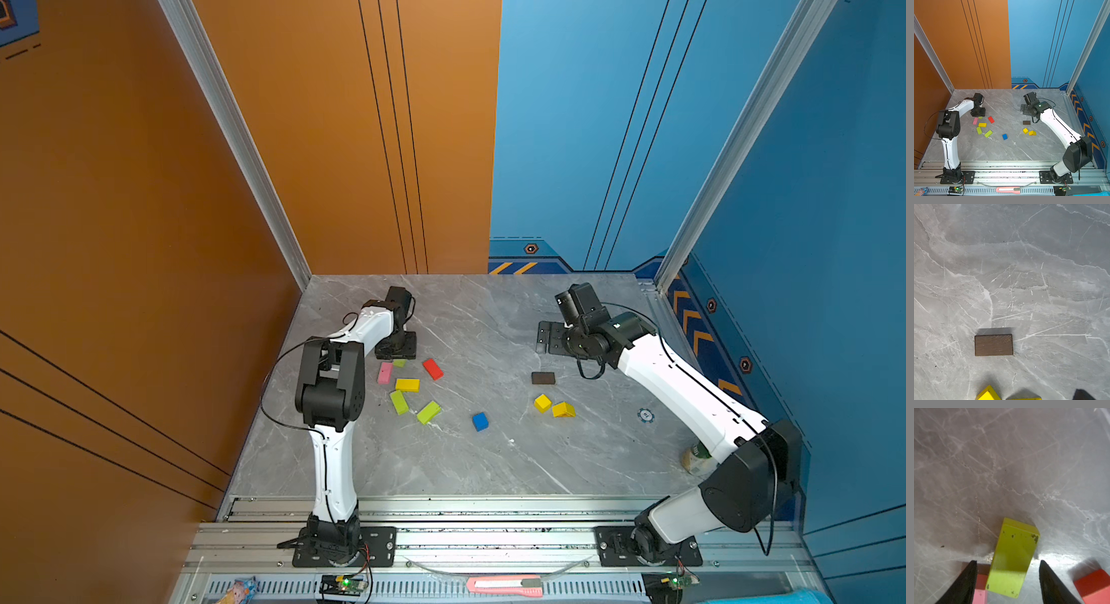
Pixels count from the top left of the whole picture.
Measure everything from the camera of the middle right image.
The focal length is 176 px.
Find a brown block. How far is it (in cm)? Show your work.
Location: (993, 345)
Endpoints: (974, 345), (1013, 344)
Span in the image = sqrt((1013 - 974)^2 + (345 - 344)^2) = 39 px
True span: about 6.0 cm
Distance from the camera = focal length * true span / span in the image = 176 * 6.0 / 39 = 27.1 cm
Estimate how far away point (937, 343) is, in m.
0.30
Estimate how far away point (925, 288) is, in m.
0.32
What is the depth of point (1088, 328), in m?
0.28
